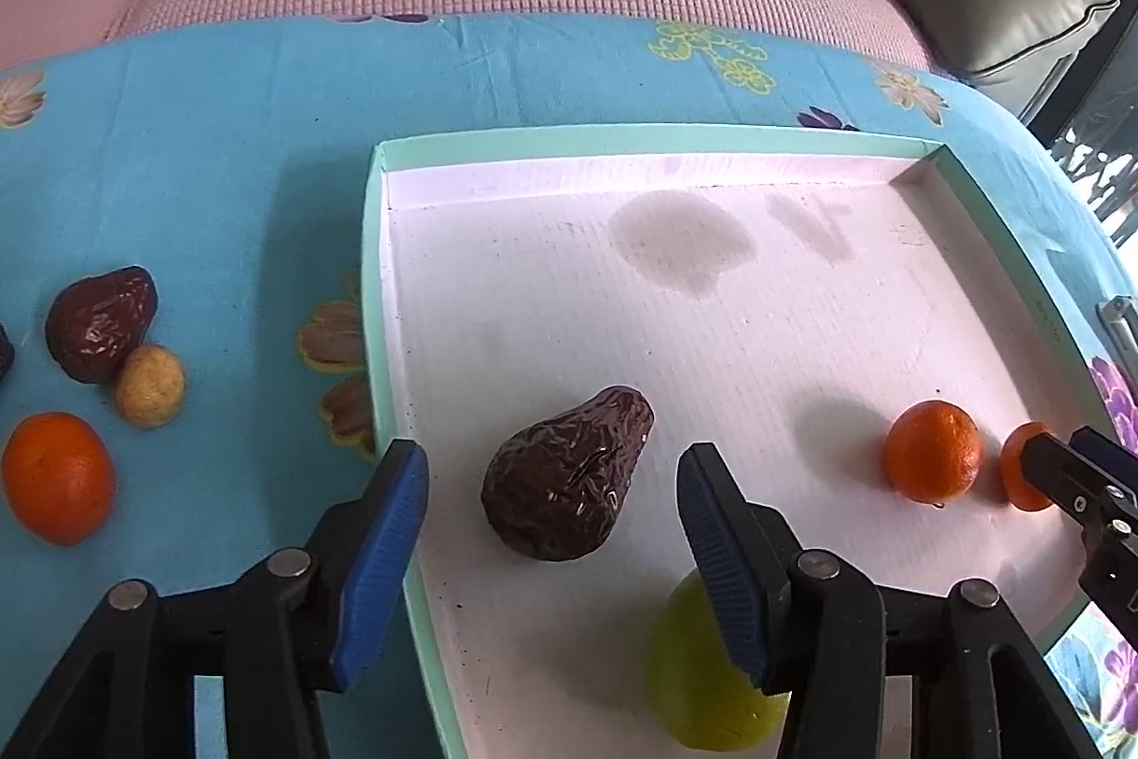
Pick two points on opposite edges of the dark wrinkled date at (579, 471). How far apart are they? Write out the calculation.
True size ≈ 3.1 cm
Edges: (504, 443), (627, 490)
Size in pixels = √((627 - 504)² + (490 - 443)²) = 132 px
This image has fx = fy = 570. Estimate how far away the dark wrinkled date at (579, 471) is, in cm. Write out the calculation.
Distance = focal length · true size / size in pixels = 570 · 3.1 / 132 = 13.4 cm
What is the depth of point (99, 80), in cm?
21.9
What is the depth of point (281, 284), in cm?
17.8
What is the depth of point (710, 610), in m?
0.107
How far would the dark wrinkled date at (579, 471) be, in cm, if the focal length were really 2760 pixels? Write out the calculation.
Distance = focal length · true size / size in pixels = 2760 · 3.1 / 132 = 64.8 cm
